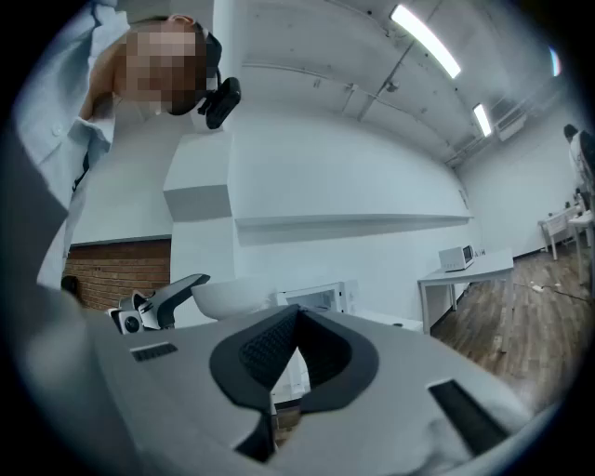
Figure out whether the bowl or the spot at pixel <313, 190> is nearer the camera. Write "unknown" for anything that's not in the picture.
Going with the bowl.
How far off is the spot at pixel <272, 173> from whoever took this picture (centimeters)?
About 98.3 cm.
